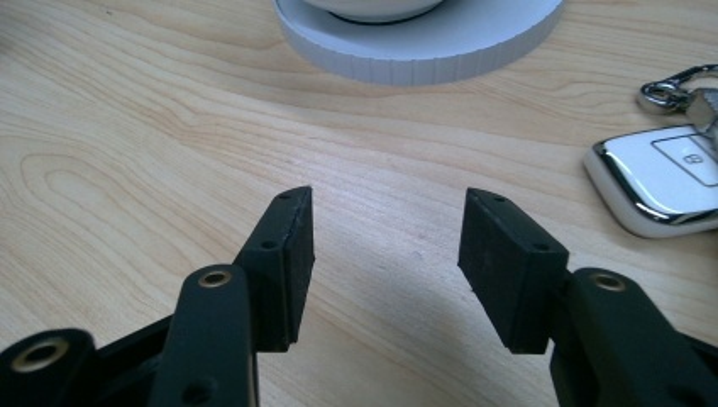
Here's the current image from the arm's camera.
What's nearer the camera in this picture, the surface at (31, 194) or the surface at (527, 236)?
(1) the surface at (527, 236)
(2) the surface at (31, 194)
Answer: (1) the surface at (527, 236)
How much distance separates the camera from the surface at (312, 61)?
(1) 196 millimetres
(2) 90 millimetres
(3) 425 millimetres
Answer: (1) 196 millimetres
What depth would a depth sensor at the camera report for the surface at (525, 105)?
(1) 246 millimetres
(2) 76 millimetres
(3) 166 millimetres
(4) 113 millimetres
Answer: (3) 166 millimetres
Is the surface at (55, 131) nearer to the camera than the surface at (586, 168), or the other way round?
(1) the surface at (586, 168)
(2) the surface at (55, 131)
Answer: (1) the surface at (586, 168)
In this picture, how far from the camera is the surface at (127, 153)?
(1) 181 millimetres
(2) 287 millimetres
Answer: (1) 181 millimetres
Estimate, in the real 3D scene, the distance from the surface at (312, 61) to the surface at (127, 153).
(1) 53 millimetres
(2) 104 millimetres
Answer: (2) 104 millimetres
Can you estimate how far the surface at (586, 168) is from the surface at (31, 194)?
(1) 249 millimetres
(2) 175 millimetres
(3) 354 millimetres
Answer: (1) 249 millimetres
Let me check the distance from the surface at (55, 131) to the surface at (525, 105).
(1) 72 millimetres
(2) 131 millimetres
(3) 39 millimetres
(4) 241 millimetres
Answer: (4) 241 millimetres
